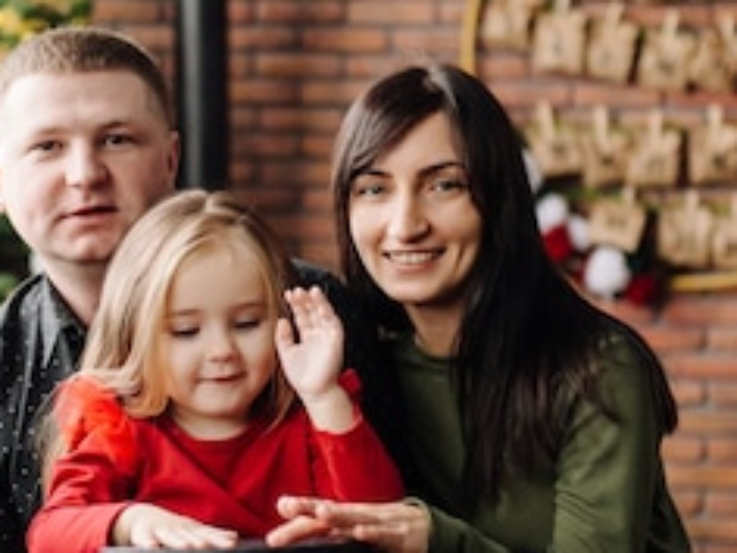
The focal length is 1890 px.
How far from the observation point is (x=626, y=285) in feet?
16.7

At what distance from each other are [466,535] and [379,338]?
1.51 ft

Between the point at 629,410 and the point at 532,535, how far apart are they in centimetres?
17

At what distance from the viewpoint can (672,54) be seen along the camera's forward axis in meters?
5.15

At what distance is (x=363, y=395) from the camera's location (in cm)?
211

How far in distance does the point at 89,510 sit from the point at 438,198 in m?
0.57

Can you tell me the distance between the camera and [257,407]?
6.49ft

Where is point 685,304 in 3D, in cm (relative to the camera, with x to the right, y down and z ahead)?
(86, 8, 517)

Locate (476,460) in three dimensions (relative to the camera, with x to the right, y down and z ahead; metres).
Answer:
(0.12, 0.21, 2.11)

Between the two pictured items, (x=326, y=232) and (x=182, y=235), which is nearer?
(x=182, y=235)

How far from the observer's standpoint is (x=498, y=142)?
214 cm

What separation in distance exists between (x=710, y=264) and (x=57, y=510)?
3.54 meters

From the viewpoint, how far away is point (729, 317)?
5163 mm

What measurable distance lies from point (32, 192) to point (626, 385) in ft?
2.31

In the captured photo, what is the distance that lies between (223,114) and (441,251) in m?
2.85

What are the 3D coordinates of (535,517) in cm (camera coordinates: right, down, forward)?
(18, 26, 207)

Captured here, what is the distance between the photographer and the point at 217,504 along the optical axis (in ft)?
6.24

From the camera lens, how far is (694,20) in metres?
5.19

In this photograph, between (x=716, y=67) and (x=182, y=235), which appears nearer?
(x=182, y=235)

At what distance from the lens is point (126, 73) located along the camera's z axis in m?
2.19

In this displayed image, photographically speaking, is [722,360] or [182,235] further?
[722,360]
